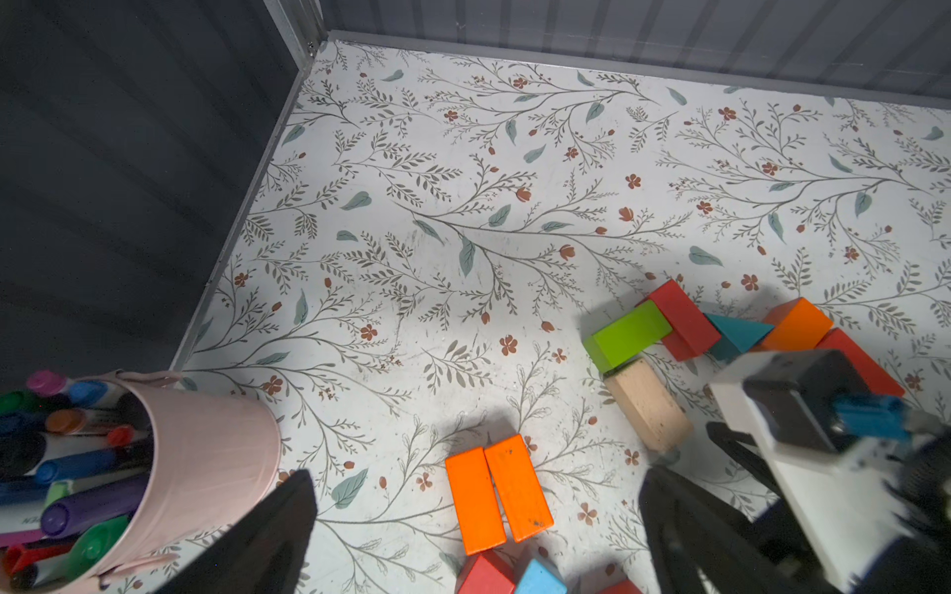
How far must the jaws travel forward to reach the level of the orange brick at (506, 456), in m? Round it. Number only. 0.10
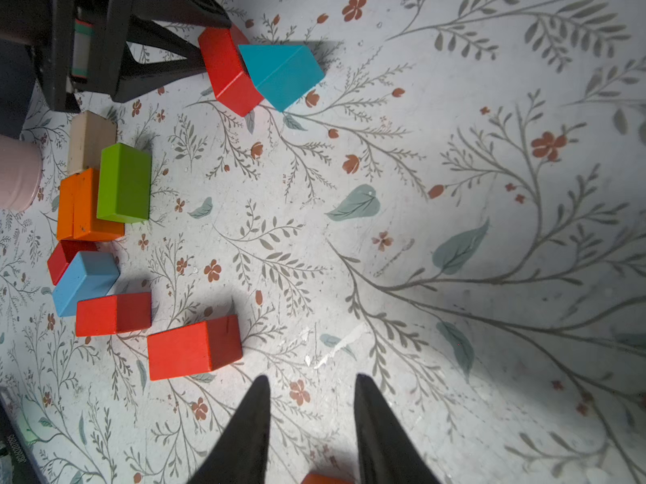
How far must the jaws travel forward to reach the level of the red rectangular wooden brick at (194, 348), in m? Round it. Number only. 0.06
